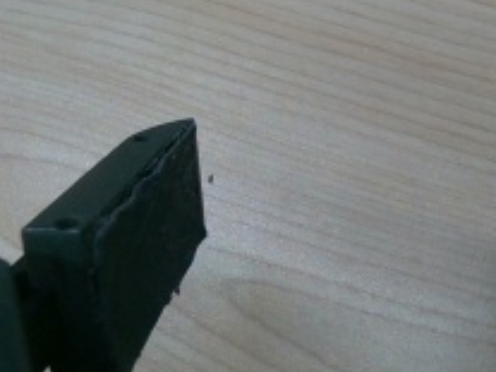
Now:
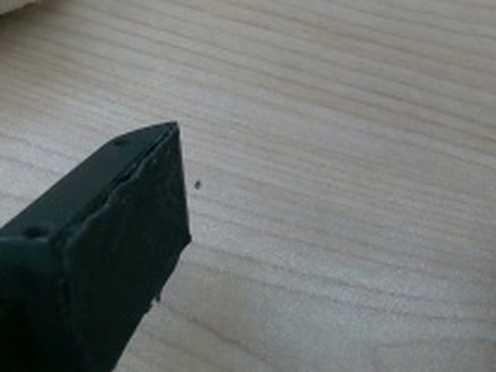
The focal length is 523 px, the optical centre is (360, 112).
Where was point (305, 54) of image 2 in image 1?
[391, 84]
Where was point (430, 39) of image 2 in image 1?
out of view
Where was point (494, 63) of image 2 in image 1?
out of view
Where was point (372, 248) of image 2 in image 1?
[467, 281]
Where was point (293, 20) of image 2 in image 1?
[378, 50]
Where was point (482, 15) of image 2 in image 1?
out of view
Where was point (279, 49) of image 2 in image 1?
[365, 79]
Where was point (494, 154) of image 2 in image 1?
out of view
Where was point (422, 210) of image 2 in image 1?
out of view
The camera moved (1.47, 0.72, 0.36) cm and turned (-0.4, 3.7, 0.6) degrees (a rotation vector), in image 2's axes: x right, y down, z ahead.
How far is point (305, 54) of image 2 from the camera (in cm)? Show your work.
In image 1: (391, 84)
Lens distortion: small
Corrected for the turn = (391, 84) rotated by (0.4, -3.7, -0.6) degrees = (357, 80)
Disparity in x = 357 - 305 = 52 px
Pixels from centre = 357 - 360 = -3 px
Depth = (focal length · move right - pixels from centre · move ahead) / disparity = (523 · 1.47 - (-3) · 0.36) / 52 = (768.81 - (-1.08)) / 52 = 769.89 / 52 = 14.8 cm
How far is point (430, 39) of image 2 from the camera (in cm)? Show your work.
In image 1: out of view, so can't triangulate
Depth ≈ 15.2 cm
